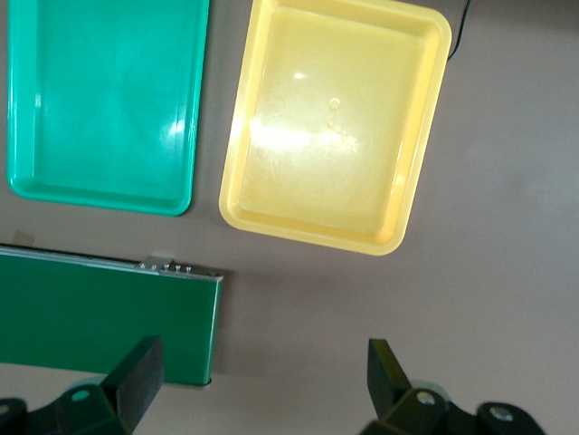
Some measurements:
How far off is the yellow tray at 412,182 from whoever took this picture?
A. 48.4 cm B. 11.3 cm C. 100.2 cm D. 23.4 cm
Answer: A. 48.4 cm
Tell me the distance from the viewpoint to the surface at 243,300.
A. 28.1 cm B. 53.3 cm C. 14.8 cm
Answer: B. 53.3 cm
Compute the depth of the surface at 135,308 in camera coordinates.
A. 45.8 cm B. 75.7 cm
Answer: A. 45.8 cm
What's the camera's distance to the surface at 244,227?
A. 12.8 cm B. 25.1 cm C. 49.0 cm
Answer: C. 49.0 cm
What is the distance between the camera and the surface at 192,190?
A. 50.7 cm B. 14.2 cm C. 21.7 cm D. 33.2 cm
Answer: A. 50.7 cm
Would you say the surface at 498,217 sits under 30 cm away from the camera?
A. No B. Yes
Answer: A. No
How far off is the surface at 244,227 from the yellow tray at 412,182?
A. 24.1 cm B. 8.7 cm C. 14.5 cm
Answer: A. 24.1 cm
